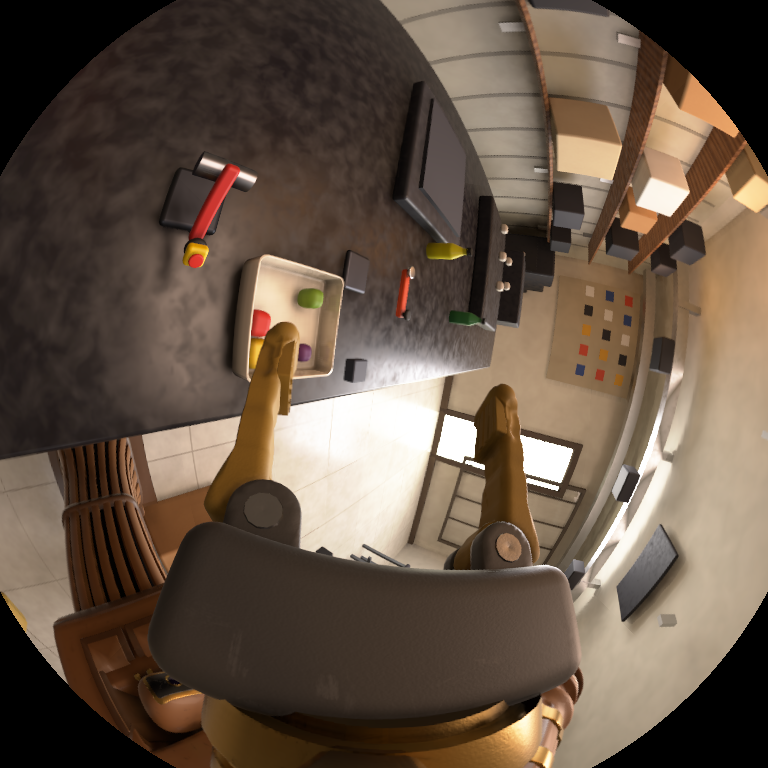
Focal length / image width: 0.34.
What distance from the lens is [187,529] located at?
801mm

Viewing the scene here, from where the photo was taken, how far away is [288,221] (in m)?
0.38

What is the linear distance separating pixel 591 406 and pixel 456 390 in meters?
2.25

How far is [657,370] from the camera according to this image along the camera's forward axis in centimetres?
156.3

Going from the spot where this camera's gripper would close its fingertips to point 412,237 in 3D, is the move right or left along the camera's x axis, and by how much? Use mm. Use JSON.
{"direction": "right", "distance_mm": 85}

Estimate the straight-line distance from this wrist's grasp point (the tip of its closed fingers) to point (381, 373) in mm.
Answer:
636

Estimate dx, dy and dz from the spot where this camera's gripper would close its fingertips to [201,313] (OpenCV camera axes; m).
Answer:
(-0.267, -0.096, 0.169)

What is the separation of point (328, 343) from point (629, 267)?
3843 millimetres

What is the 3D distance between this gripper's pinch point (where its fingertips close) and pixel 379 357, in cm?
61.1

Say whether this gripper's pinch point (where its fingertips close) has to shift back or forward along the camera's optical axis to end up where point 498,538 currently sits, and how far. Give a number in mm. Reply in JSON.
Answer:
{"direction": "back", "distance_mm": 77}

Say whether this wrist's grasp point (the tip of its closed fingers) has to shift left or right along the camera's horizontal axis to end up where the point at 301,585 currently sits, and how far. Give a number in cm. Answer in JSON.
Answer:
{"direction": "left", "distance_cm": 1.9}

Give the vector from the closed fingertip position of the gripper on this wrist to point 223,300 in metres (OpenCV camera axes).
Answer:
(-0.246, -0.120, 0.195)

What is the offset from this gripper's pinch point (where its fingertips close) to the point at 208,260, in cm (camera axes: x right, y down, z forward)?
(-25.7, -17.2, 15.4)

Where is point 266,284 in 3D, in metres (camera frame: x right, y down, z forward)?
(-0.192, -0.163, 0.380)

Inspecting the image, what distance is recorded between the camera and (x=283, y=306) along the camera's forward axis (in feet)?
1.38

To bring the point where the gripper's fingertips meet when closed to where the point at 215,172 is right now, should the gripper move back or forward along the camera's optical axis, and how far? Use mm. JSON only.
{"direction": "forward", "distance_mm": 29}

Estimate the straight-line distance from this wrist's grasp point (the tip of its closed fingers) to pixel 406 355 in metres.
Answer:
0.76

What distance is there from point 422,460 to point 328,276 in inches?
162.43

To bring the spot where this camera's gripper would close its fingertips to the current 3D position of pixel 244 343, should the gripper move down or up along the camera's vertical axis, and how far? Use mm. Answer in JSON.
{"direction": "up", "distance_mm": 53}

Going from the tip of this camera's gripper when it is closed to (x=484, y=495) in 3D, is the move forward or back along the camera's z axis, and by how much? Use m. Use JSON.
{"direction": "back", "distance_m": 0.044}
